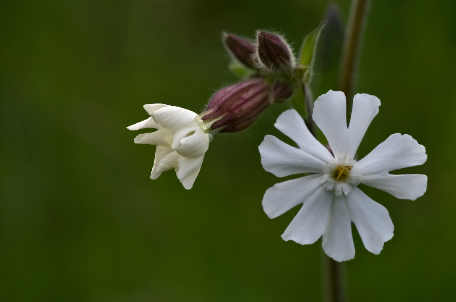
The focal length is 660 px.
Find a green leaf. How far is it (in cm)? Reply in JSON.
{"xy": [309, 52], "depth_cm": 12.0}
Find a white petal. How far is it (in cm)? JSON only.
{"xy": [392, 156], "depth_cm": 10.2}
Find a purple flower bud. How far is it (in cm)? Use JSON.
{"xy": [238, 105], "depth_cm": 11.6}
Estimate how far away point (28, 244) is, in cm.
15.6
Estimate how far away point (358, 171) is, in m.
0.104
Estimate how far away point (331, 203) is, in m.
0.105
